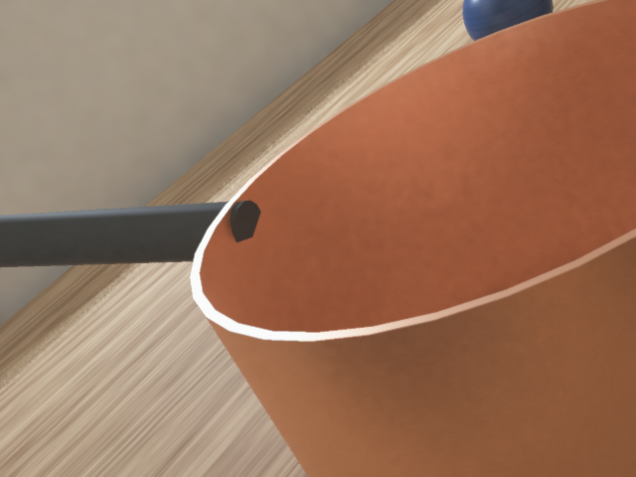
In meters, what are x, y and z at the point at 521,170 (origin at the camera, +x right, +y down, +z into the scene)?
(0.084, -0.028, 0.427)

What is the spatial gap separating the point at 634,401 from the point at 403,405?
0.180ft

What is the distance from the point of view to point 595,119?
16.03 inches

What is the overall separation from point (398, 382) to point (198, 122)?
67.8 cm

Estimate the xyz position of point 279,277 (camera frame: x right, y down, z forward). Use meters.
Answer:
(-0.014, 0.015, 0.387)

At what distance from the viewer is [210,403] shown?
1.650 feet

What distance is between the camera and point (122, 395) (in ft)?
1.824

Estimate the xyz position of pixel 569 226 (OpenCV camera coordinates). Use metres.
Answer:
(0.106, -0.005, 0.435)

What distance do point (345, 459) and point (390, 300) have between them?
0.151m

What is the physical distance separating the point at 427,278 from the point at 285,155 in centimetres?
8.6

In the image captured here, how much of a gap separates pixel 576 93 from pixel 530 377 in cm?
19.2

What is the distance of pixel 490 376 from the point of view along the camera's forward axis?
0.799 feet

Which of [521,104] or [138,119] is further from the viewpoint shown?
[138,119]

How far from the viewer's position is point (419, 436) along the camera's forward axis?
0.260 metres

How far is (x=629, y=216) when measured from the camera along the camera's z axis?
1.390 ft

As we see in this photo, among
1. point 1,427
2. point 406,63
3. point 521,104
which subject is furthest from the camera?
point 406,63

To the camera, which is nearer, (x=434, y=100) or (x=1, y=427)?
(x=434, y=100)

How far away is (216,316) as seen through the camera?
0.295 m

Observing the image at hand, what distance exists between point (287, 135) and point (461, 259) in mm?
405

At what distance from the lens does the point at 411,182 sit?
42.5 centimetres

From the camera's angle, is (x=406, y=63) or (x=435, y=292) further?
(x=406, y=63)

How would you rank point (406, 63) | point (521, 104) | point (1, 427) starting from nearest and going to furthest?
1. point (521, 104)
2. point (1, 427)
3. point (406, 63)

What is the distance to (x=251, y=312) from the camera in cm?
36.3
